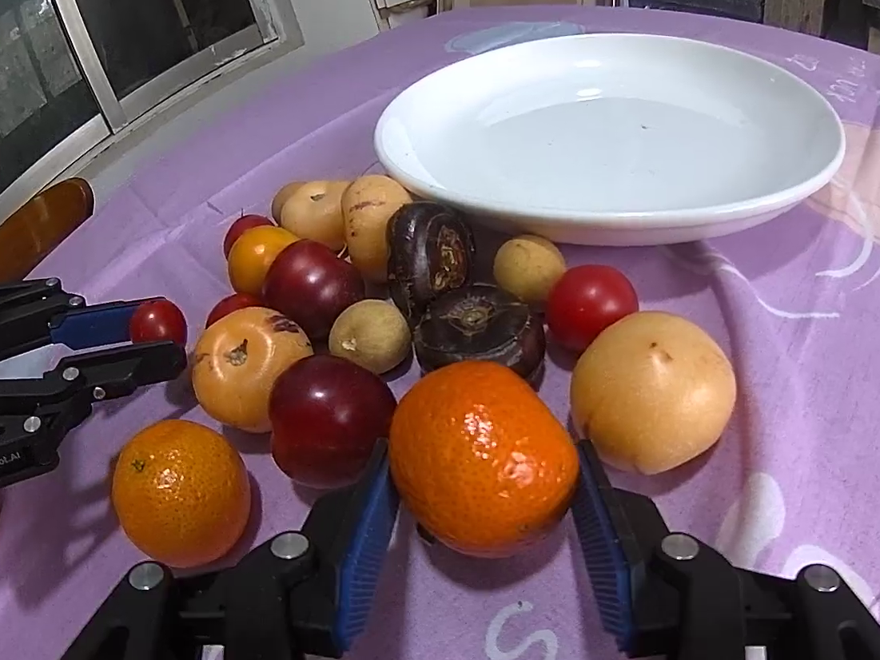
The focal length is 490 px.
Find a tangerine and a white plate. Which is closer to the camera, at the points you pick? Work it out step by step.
Tangerine: pixel (483, 456), depth ≈ 10.4 cm
White plate: pixel (594, 139), depth ≈ 25.9 cm
Comparison: 10.4 < 25.9
Closer to the camera: tangerine
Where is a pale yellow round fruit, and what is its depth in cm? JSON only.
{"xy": [651, 387], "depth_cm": 11.7}
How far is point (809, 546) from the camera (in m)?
0.104
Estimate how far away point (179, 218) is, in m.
0.328
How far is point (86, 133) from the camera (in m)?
0.913
